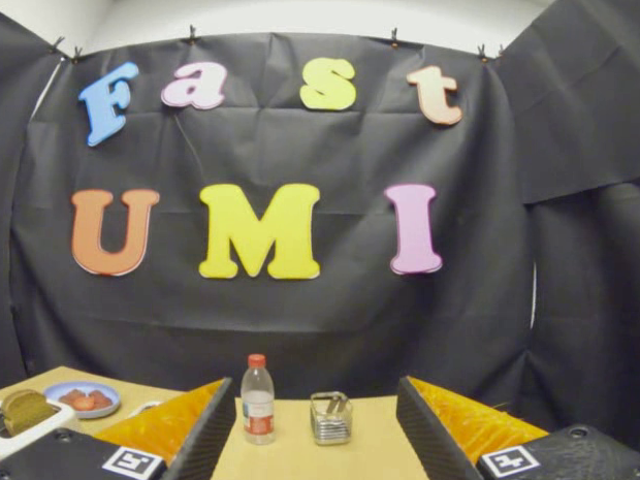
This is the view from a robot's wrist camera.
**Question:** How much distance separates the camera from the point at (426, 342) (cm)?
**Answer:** 97.1 centimeters

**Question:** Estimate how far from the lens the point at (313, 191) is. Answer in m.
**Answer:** 0.990 meters

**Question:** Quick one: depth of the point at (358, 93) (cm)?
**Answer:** 103.7 centimeters

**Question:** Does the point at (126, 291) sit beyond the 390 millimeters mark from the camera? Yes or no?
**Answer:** yes

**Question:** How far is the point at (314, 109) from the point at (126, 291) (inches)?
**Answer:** 35.0 inches

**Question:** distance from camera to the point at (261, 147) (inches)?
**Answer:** 39.0 inches

